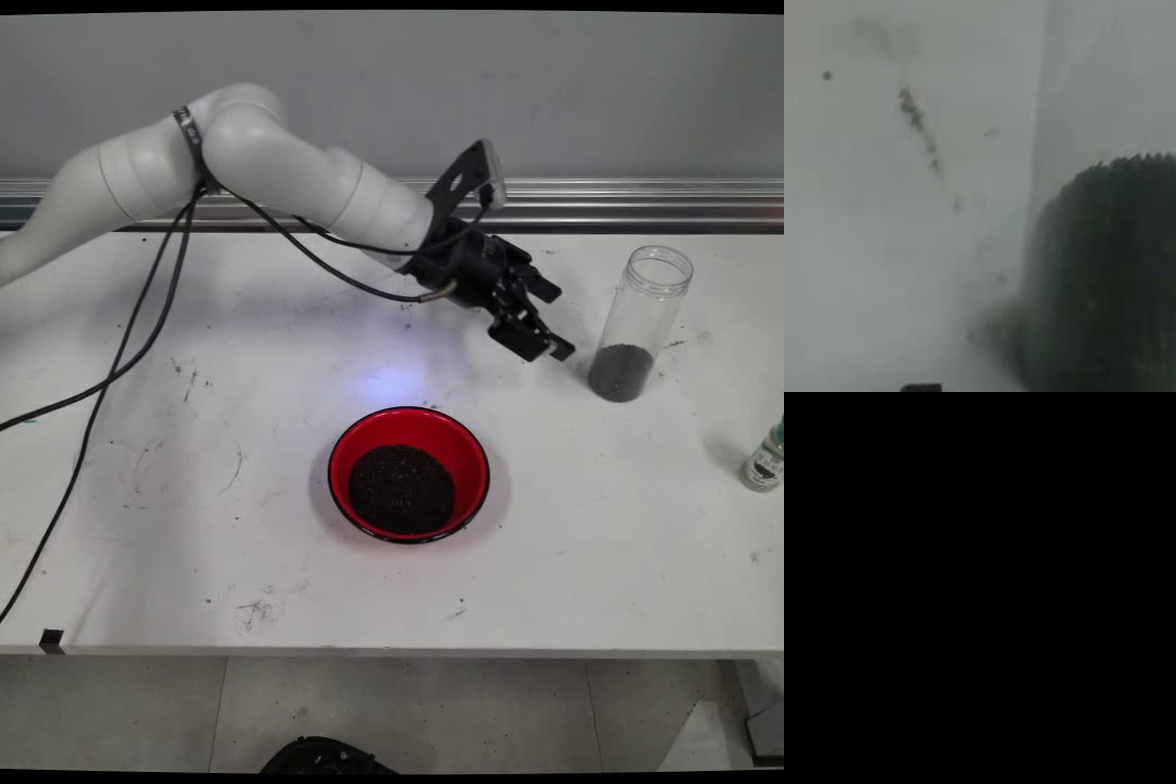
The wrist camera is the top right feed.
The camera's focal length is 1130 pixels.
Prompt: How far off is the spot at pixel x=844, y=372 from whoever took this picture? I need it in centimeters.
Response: around 30.1 centimeters

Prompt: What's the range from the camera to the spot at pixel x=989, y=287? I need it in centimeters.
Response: around 32.2 centimeters

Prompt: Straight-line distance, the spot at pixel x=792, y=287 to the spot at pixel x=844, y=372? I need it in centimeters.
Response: around 3.2 centimeters

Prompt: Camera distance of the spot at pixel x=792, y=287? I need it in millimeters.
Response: around 319 millimeters

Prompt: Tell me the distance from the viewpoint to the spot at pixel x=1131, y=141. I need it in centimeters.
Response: around 21.2 centimeters

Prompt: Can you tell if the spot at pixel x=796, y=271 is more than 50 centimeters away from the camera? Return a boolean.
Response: false

